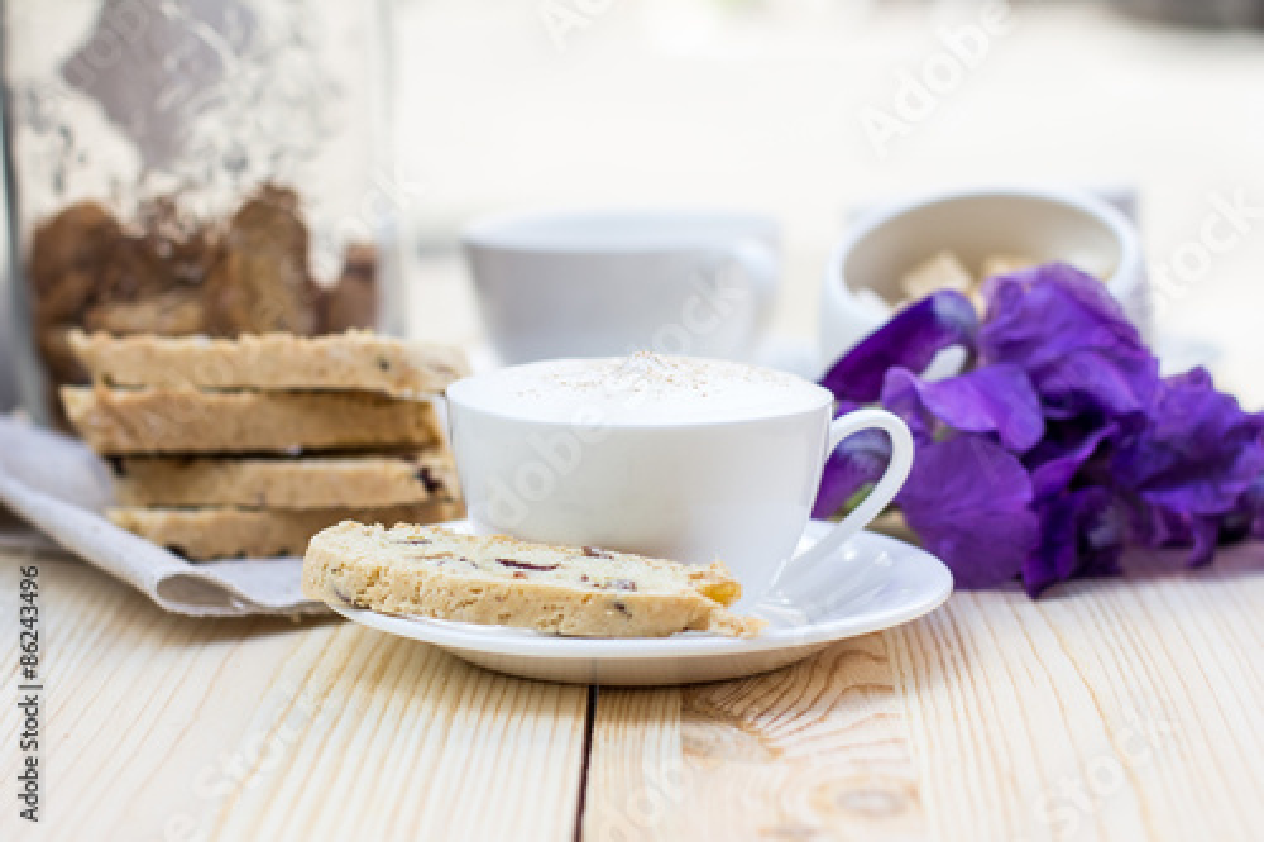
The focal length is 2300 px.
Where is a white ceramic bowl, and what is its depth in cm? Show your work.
Location: (974, 244)
Edge pixels: (825, 271), (1133, 228)
Size in the image = √((1133 - 825)² + (271 - 228)²) = 311 px
Physical size ≈ 10.2 cm
Depth = focal length × physical size / size in the image = 2300 × 10.2 / 311 = 75.4 cm
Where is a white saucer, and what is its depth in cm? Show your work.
Location: (696, 658)
Edge pixels: (332, 608), (949, 592)
Size in the image = √((949 - 332)² + (608 - 592)²) = 617 px
Physical size ≈ 14.6 cm
Depth = focal length × physical size / size in the image = 2300 × 14.6 / 617 = 54.4 cm
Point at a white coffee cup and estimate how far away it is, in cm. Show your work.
Location: (661, 461)
Edge pixels: (453, 441), (903, 481)
Size in the image = √((903 - 453)² + (481 - 441)²) = 452 px
Physical size ≈ 11.1 cm
Depth = focal length × physical size / size in the image = 2300 × 11.1 / 452 = 56.5 cm
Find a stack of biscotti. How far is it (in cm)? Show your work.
Location: (264, 433)
Edge pixels: (72, 423), (441, 438)
Size in the image = √((441 - 72)² + (438 - 423)²) = 369 px
Physical size ≈ 10.6 cm
Depth = focal length × physical size / size in the image = 2300 × 10.6 / 369 = 66.1 cm
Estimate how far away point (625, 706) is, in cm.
54.3
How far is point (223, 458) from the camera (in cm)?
66.4
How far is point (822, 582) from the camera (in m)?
0.609
